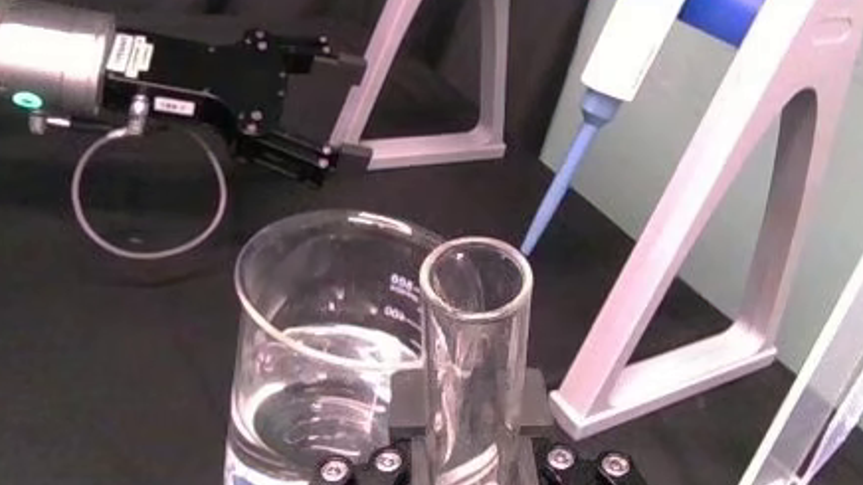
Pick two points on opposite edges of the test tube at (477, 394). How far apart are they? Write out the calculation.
Physical size ≈ 1.6 cm
Edges: (428, 394), (521, 394)
Size in pixels = 521 - 428 = 93 px
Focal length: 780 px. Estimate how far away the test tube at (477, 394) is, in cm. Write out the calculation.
Depth = focal length × physical size / size in pixels = 780 × 1.6 / 93 = 13.4 cm
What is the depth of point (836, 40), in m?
0.35
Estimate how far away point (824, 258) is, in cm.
78.4
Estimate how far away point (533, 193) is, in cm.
64.7
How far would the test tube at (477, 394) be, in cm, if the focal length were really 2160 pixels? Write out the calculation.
Depth = focal length × physical size / size in pixels = 2160 × 1.6 / 93 = 37.2 cm
